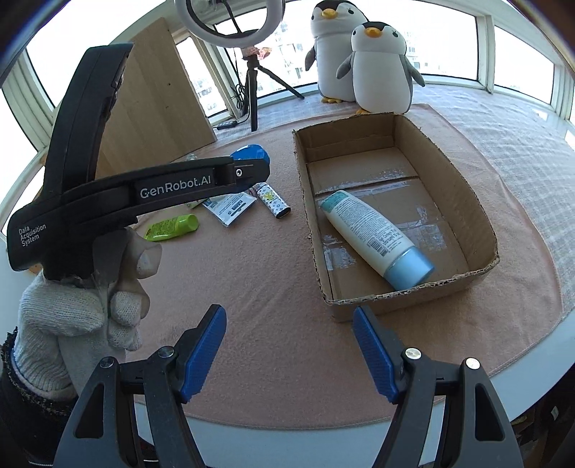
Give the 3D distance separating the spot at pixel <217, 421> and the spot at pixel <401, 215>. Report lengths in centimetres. 31.4 cm.
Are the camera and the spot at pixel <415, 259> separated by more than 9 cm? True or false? True.
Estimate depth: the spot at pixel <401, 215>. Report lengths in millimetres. 239 mm.
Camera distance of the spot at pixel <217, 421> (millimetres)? 176 mm.
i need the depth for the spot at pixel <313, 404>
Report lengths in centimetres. 16.7 cm.
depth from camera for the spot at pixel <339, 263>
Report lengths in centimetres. 23.1 cm.
